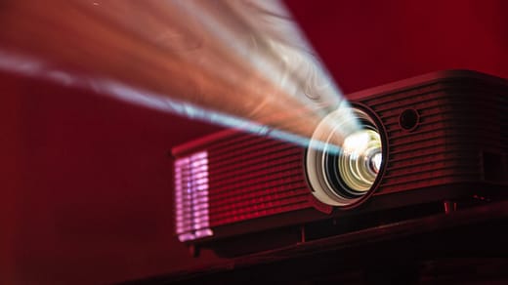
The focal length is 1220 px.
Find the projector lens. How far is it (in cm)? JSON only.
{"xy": [345, 157], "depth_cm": 96.5}
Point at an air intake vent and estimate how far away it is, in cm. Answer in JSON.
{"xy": [191, 196], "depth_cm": 107.2}
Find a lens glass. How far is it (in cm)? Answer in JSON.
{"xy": [359, 160], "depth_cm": 96.3}
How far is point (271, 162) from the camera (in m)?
0.982
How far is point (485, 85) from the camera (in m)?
0.890
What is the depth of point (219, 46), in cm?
130.6
